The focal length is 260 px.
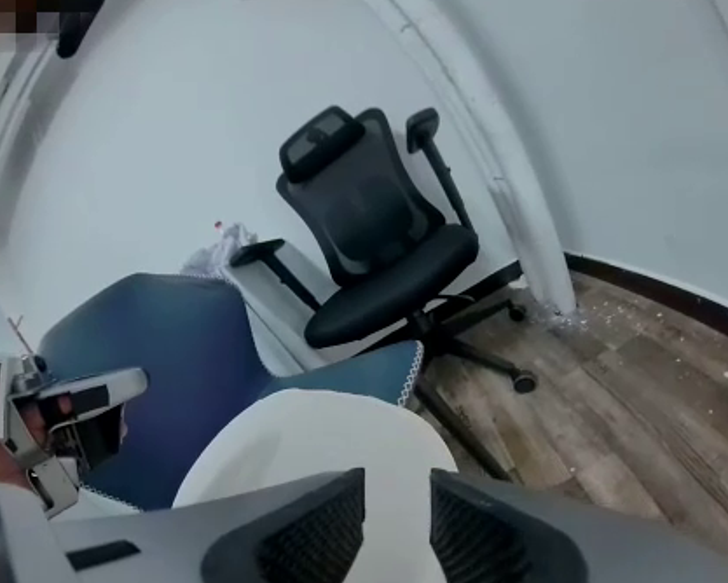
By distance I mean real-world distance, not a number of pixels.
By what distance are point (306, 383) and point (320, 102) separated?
1150mm

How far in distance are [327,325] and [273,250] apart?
33.4 cm

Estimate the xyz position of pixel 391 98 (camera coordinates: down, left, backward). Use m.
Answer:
(-0.824, -0.099, -1.029)

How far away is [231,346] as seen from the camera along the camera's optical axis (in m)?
0.501

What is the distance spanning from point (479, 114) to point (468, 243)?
406 mm

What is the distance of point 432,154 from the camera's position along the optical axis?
2.183 feet

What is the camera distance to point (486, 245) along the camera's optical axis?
45.41 inches

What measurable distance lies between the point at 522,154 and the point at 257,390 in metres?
0.889

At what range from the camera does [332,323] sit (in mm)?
644

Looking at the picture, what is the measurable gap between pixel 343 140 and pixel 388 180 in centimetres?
23.4

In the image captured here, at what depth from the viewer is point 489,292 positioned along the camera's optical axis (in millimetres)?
1194

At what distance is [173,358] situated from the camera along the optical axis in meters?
0.421

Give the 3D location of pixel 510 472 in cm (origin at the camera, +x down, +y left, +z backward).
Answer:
(38.0, -31.2, -42.7)

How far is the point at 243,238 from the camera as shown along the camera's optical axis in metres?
0.788

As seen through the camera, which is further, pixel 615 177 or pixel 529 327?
pixel 529 327

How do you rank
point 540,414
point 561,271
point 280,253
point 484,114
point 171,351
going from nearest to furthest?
point 171,351
point 540,414
point 484,114
point 561,271
point 280,253

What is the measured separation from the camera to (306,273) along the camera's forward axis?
121.7 centimetres

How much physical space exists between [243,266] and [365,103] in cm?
85.0

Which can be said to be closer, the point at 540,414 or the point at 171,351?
the point at 171,351

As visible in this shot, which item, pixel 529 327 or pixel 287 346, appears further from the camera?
pixel 529 327

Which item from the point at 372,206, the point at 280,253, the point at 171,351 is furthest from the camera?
the point at 280,253

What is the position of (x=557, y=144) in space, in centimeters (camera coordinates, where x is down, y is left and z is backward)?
(-49.0, -58.1, -66.9)

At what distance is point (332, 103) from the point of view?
3.438ft
